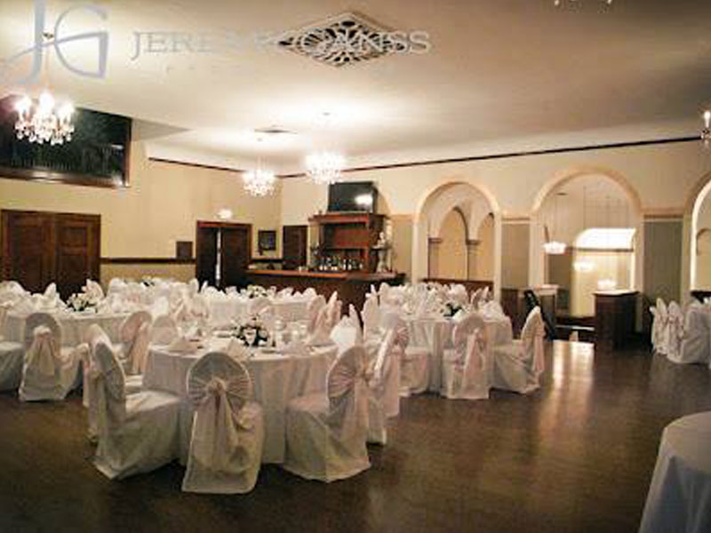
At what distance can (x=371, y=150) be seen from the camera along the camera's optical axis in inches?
524

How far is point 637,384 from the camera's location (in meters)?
7.17

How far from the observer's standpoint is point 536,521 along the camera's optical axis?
3424 millimetres

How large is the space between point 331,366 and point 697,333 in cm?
671

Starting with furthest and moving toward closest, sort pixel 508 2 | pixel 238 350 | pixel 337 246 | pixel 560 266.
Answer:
pixel 560 266 → pixel 337 246 → pixel 508 2 → pixel 238 350

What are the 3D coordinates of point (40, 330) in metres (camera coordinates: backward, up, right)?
(-5.86, -0.62, -3.09)

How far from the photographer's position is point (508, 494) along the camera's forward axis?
380cm

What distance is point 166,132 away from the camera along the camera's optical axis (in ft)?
37.7

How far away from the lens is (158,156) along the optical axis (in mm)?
13000

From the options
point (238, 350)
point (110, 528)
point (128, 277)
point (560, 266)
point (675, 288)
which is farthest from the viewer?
point (560, 266)

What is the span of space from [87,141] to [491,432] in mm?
8861

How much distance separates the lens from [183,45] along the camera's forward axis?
21.0 ft

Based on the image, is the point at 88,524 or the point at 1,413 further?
the point at 1,413

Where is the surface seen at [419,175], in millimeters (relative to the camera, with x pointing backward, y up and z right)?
(-13148, 2007, 1400)

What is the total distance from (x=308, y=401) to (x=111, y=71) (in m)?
5.46

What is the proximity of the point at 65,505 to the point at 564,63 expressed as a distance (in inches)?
251

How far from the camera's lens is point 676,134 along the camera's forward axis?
32.4 feet

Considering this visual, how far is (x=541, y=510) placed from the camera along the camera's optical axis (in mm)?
3582

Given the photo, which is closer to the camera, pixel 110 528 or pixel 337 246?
pixel 110 528

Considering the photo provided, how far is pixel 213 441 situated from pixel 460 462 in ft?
5.90

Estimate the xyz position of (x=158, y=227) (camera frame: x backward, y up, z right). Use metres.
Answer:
(-12.85, 0.83, -4.24)

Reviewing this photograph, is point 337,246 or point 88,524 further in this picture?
point 337,246

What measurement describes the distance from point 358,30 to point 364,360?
3.38m
